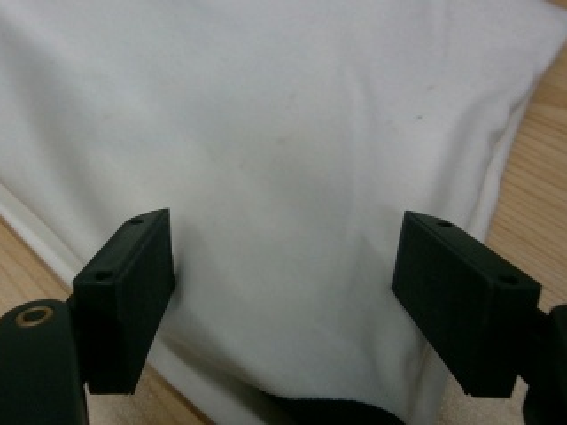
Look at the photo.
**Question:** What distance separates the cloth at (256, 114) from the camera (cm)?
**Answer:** Maybe 13.4 cm.

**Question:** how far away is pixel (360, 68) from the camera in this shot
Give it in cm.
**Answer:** Its depth is about 14.9 cm.

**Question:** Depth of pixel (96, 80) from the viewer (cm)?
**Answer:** That's 13.3 cm.

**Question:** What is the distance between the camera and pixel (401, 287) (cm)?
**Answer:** Approximately 9.2 cm.

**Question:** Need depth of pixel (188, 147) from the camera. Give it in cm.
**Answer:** Pixel (188, 147) sits about 12.6 cm away.

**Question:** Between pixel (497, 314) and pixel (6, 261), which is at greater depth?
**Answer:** Farther: pixel (6, 261)

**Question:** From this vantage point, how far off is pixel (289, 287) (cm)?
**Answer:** 9.3 cm.

